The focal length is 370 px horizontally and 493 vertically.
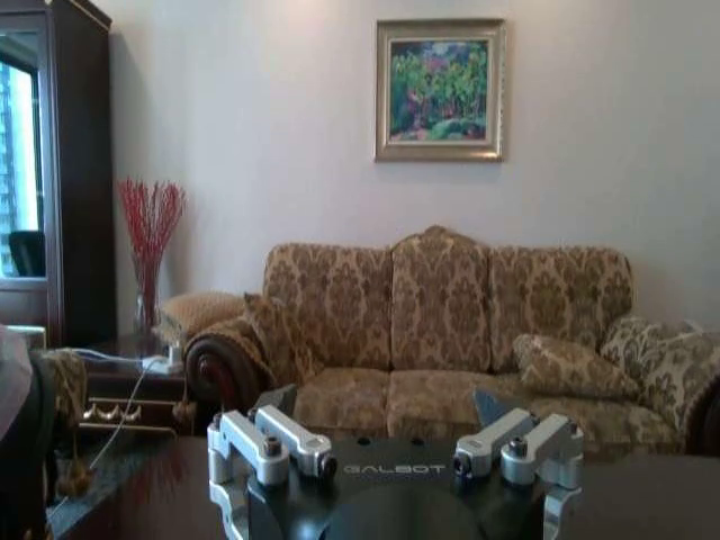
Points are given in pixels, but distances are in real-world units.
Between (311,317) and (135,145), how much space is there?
61.45 inches

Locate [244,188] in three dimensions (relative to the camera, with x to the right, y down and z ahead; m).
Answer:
(-0.788, -0.437, 2.379)

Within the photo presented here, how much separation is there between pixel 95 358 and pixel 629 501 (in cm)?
216.9

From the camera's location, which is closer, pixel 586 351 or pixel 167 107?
pixel 586 351

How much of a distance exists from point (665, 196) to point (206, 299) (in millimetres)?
2710

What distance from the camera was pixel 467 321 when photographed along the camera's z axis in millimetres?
1946

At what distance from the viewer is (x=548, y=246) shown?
2220 millimetres

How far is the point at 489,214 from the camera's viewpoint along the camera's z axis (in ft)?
7.411

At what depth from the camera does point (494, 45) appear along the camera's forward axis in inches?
85.95

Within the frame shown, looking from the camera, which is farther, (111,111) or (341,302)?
(111,111)

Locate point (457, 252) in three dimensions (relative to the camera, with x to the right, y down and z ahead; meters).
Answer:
(0.511, -0.102, 2.015)

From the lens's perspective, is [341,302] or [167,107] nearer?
[341,302]

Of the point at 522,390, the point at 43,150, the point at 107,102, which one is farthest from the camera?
the point at 107,102

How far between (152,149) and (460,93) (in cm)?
203.3

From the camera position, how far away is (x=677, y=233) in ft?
7.056

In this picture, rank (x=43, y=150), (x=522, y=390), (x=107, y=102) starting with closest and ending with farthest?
1. (x=522, y=390)
2. (x=43, y=150)
3. (x=107, y=102)

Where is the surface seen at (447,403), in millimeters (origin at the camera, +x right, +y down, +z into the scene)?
(321, 369, 1420)

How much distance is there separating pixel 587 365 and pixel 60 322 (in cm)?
273.4

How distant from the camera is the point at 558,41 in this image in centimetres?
217.6

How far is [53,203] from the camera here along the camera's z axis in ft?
6.639

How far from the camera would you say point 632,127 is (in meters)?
2.157

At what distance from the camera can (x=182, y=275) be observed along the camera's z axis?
2.428 m

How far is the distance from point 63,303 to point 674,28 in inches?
147.10
